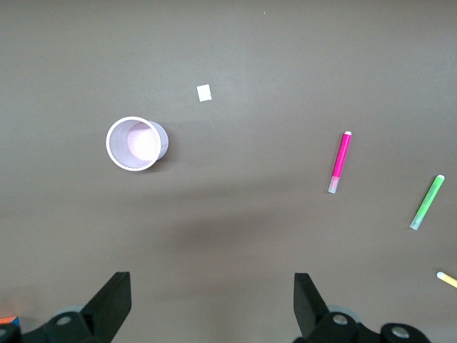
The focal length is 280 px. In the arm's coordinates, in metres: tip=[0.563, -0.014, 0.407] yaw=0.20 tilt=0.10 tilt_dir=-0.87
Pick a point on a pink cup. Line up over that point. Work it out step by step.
Pink cup: pixel (135, 121)
Going straight down, the gripper lands at: (215, 169)
Offset right in the image: about -0.134 m
Offset up in the image: about 0.100 m
Image right, in the arm's axes = (cos(yaw), sin(yaw)) = (cos(0.20), sin(0.20)) = (0.980, 0.199)
Image up, in the arm's axes = (-sin(yaw), cos(yaw)) = (-0.199, 0.980)
Move = offset right * image right + offset up * image up = -0.134 * (0.980, 0.199) + 0.100 * (-0.199, 0.980) = (-0.151, 0.071) m
Target = tip + move = (0.563, -0.014) + (-0.151, 0.071) = (0.412, 0.057) m
Distance to move = sqrt((-0.151)^2 + 0.071^2) = 0.167 m
Lined up to begin with (within 0.02 m)? 0.167 >= 0.02, so no
